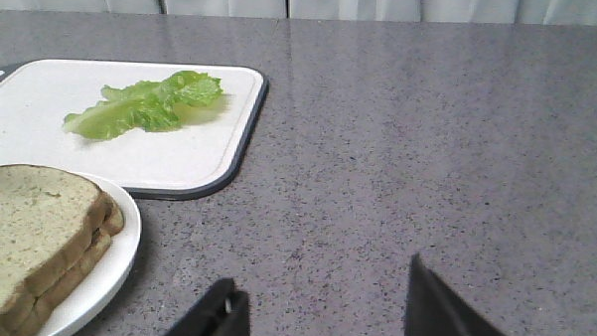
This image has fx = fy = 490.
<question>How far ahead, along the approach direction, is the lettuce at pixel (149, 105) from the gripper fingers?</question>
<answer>39.1cm in the pointing direction.</answer>
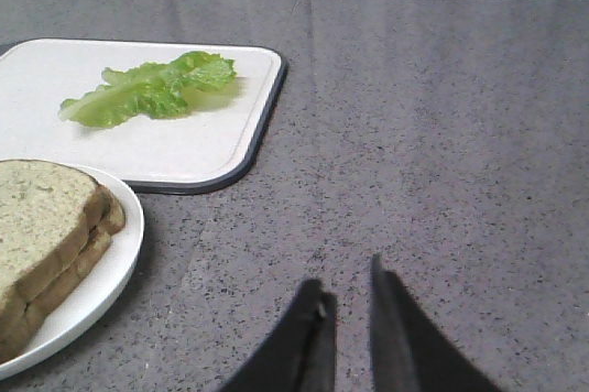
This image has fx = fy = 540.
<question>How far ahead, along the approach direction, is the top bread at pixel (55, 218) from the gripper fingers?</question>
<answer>20.6cm in the pointing direction.</answer>
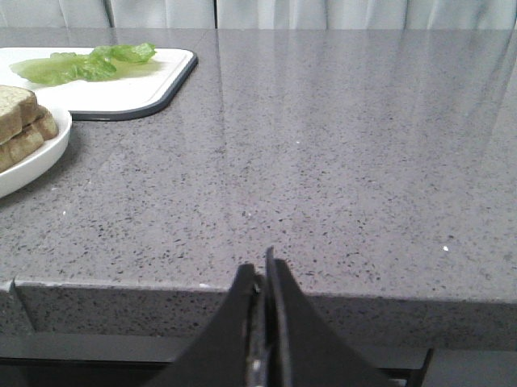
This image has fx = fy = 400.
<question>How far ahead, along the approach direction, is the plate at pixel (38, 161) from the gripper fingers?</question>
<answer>15.7cm in the pointing direction.</answer>
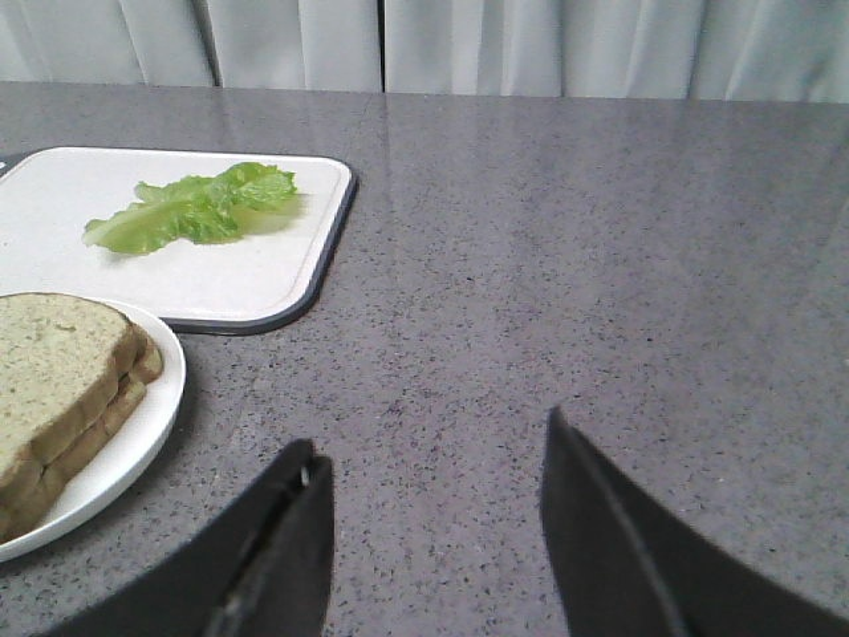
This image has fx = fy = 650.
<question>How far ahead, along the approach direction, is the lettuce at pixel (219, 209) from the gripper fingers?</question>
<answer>38.0cm in the pointing direction.</answer>
